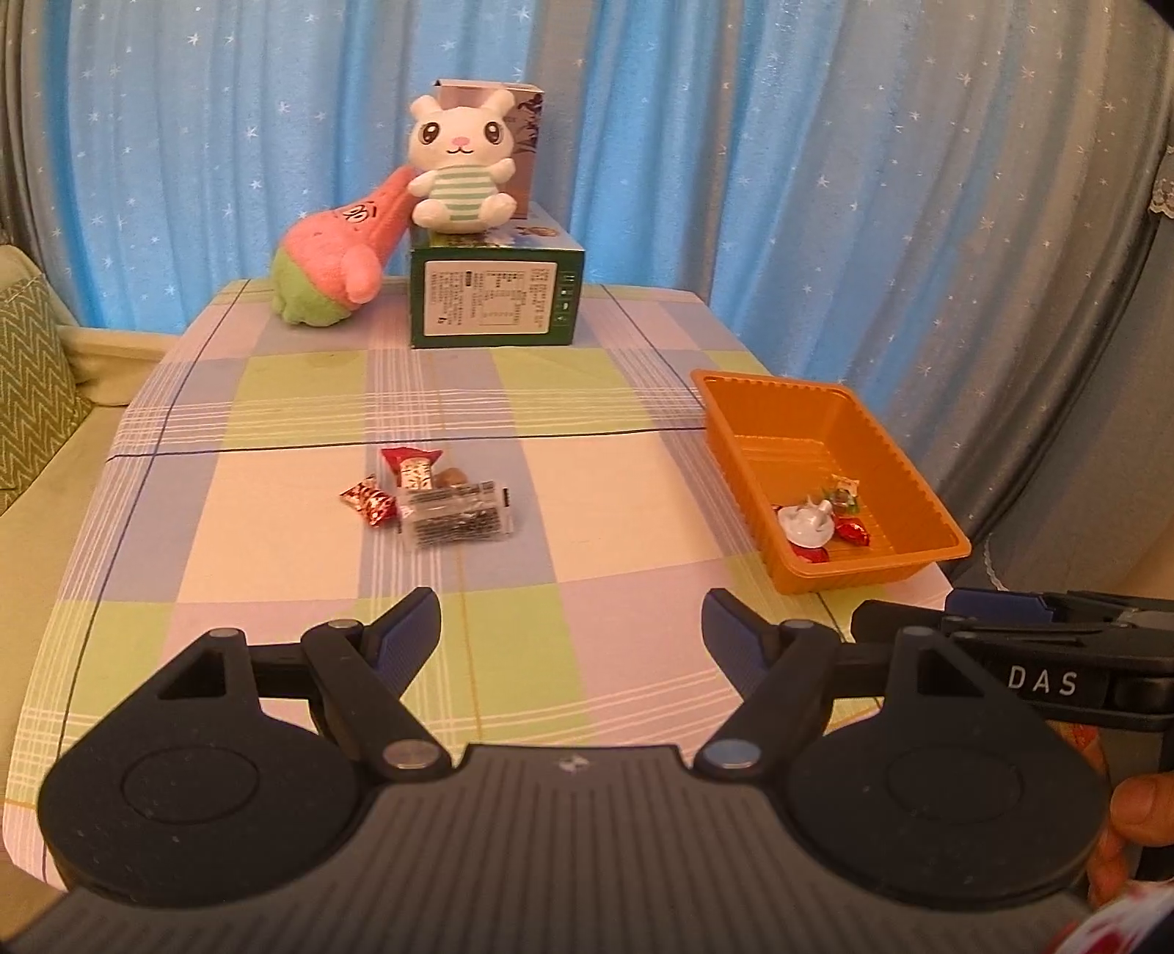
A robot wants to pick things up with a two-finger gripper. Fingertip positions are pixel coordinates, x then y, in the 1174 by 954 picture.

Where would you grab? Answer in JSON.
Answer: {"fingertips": [[448, 464], [458, 541]]}

